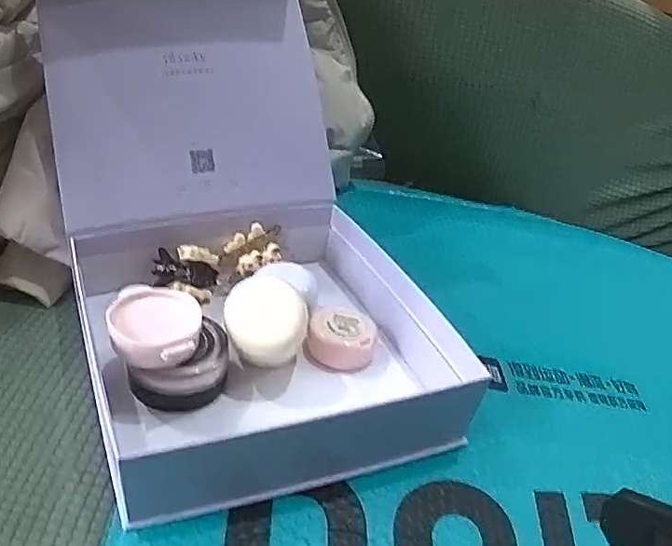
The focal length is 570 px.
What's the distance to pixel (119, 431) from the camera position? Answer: 30.8 cm
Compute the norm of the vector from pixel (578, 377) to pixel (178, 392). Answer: 32.1 cm
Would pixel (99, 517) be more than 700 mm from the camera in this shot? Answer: nope
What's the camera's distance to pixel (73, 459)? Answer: 29.4 cm
